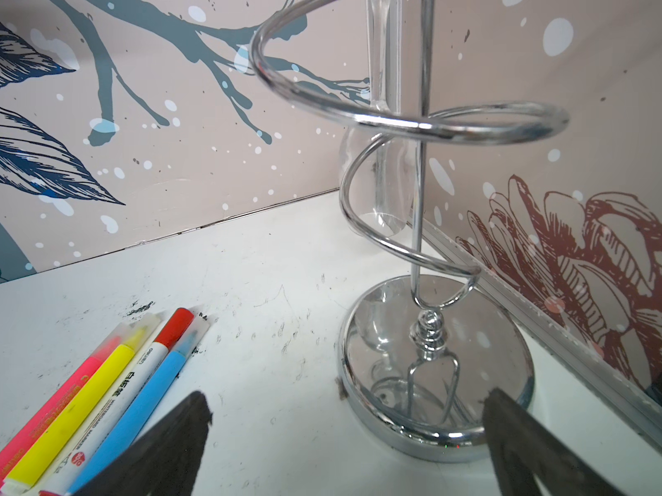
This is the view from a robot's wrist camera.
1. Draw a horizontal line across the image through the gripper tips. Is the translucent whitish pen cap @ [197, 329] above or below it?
above
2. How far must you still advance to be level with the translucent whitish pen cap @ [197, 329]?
14.0 centimetres
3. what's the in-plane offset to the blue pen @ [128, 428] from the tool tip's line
left by 15.7 centimetres / down by 11.1 centimetres
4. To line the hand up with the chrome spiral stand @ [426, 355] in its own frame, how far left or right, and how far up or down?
right by 6.1 centimetres / down by 7.8 centimetres
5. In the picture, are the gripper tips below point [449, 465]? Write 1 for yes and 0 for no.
0
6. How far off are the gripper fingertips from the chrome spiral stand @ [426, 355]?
13.6 centimetres
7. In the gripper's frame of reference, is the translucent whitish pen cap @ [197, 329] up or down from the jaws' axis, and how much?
down by 9.8 centimetres
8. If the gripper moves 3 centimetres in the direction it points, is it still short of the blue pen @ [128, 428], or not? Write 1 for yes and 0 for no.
1
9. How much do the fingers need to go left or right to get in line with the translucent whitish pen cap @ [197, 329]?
left by 14.3 centimetres
